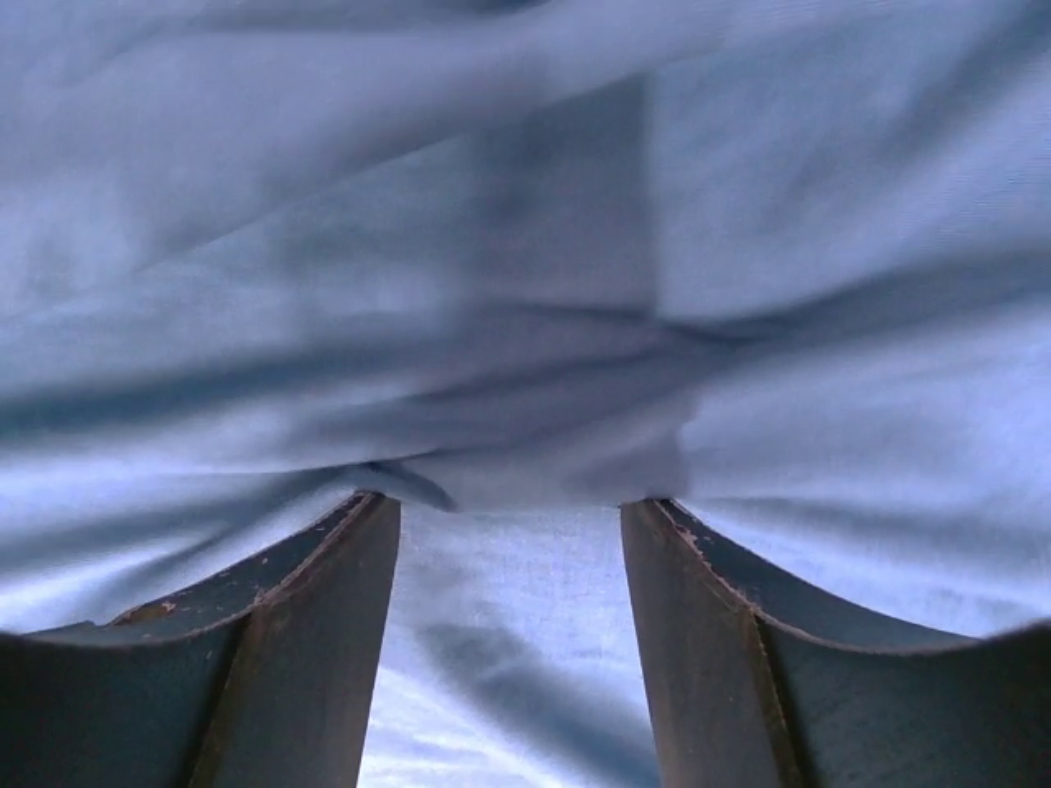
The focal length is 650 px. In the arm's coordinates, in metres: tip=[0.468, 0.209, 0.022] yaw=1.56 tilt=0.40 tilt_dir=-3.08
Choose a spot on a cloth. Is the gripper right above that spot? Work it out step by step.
Cloth: pixel (552, 261)
Spot straight below the gripper: (509, 486)
Gap right in the image ≈ 0.007 m
Gap up in the image ≈ 0.054 m
Image right, in the arm's axes = (cos(yaw), sin(yaw)) = (cos(1.56), sin(1.56)) = (0.011, 1.000)
Image up, in the arm's axes = (-sin(yaw), cos(yaw)) = (-1.000, 0.011)
Move = gap right × image right + gap up × image up = 0.007 × (0.011, 1.000) + 0.054 × (-1.000, 0.011) = (-0.054, 0.008) m
Target = tip + move = (0.468, 0.209) + (-0.054, 0.008) = (0.414, 0.217) m
Length of the move = √((-0.054)² + 0.008²) = 0.055 m
Lined up (within 0.02 m)? 0.055 ≥ 0.02, so no
